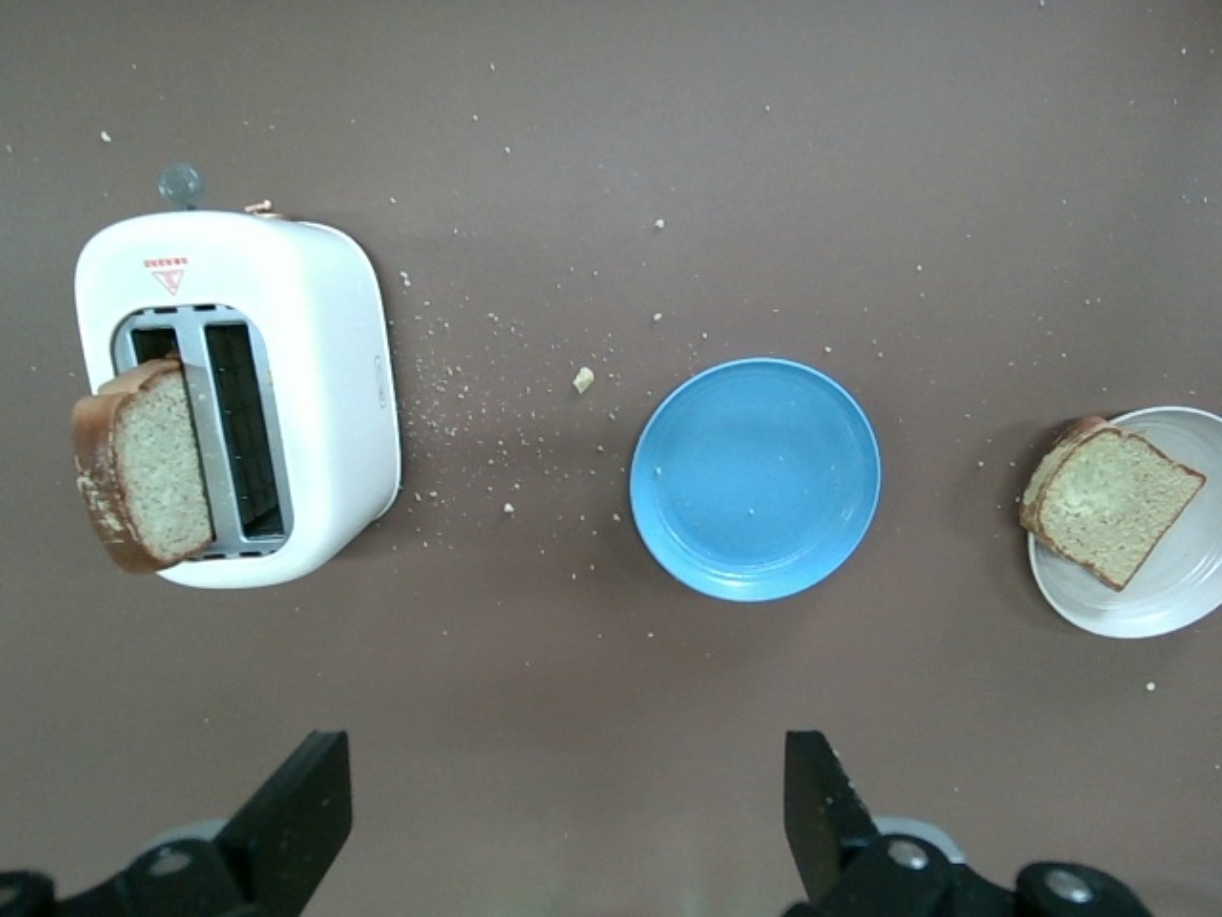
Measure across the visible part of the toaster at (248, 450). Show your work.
Physical span ≈ 21.5 cm
Opposite edges: (217, 213), (266, 584)
Span in the image = √((266 − 217)² + (584 − 213)²) = 374 px
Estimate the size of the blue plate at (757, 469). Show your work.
Physical span ≈ 19.6 cm
Opposite edges: (631, 479), (879, 479)
Span in the image = 879 − 631 = 248 px
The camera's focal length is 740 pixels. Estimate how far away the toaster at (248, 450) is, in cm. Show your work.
Distance = focal length × physical span ÷ span in the image = 740 × 21.5 ÷ 374 = 42.5 cm
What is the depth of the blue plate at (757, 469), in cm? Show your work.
Distance = focal length × physical span ÷ span in the image = 740 × 19.6 ÷ 248 = 58.5 cm
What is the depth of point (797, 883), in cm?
69.8
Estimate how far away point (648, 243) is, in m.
0.561
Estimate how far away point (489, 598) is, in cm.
62.6
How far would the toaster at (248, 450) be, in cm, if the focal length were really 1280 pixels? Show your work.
Distance = focal length × physical span ÷ span in the image = 1280 × 21.5 ÷ 374 = 73.6 cm
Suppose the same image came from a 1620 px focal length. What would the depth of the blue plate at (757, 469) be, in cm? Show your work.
Distance = focal length × physical span ÷ span in the image = 1620 × 19.6 ÷ 248 = 128.0 cm
